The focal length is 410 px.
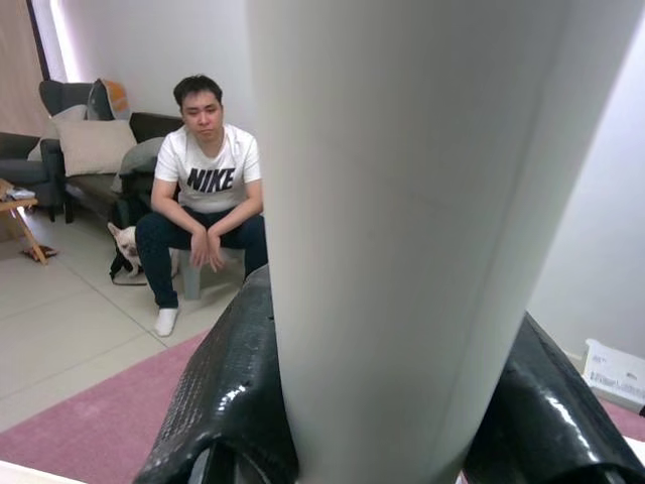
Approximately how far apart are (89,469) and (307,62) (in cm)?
43.7

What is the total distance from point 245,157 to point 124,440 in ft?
4.16

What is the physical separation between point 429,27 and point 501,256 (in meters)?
0.03

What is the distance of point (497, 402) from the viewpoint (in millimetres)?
59

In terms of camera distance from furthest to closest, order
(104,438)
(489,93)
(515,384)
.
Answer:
(104,438) → (515,384) → (489,93)

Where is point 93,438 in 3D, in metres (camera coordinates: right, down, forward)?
(-0.225, 0.189, 0.385)

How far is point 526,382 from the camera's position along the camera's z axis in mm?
58

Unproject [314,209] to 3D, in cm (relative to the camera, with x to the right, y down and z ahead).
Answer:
(-0.2, -0.4, 4.9)

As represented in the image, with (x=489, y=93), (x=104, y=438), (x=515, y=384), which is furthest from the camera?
(x=104, y=438)

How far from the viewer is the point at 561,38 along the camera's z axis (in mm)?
37

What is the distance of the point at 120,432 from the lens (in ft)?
1.29

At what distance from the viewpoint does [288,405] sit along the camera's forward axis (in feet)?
0.19

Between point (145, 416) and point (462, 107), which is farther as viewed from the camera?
point (145, 416)

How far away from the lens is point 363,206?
4.5 cm

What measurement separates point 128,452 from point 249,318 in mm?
397

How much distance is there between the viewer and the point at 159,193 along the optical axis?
58.86 inches

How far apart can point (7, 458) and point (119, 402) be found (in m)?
0.10

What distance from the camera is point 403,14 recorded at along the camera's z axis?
36 millimetres

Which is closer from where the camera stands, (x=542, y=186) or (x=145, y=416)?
(x=542, y=186)

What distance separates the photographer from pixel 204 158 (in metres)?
1.49

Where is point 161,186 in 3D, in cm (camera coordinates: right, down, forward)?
(-61.2, -20.1, 148.6)

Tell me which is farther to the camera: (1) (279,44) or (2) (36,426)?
(2) (36,426)
